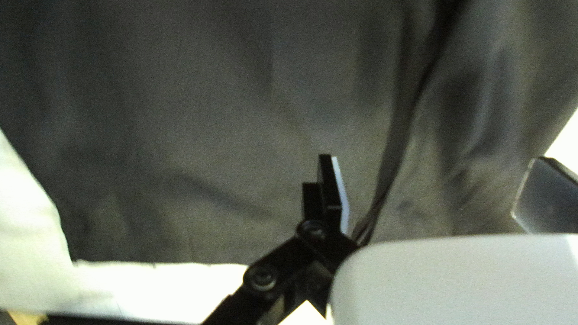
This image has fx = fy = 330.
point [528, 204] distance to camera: 0.139 m
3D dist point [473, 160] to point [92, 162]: 0.249 m
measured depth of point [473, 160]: 0.203 m
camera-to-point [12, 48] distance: 0.188 m
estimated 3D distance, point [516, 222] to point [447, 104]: 0.110 m
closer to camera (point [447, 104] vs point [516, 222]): point [447, 104]
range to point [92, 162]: 0.224 m
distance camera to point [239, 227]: 0.247 m
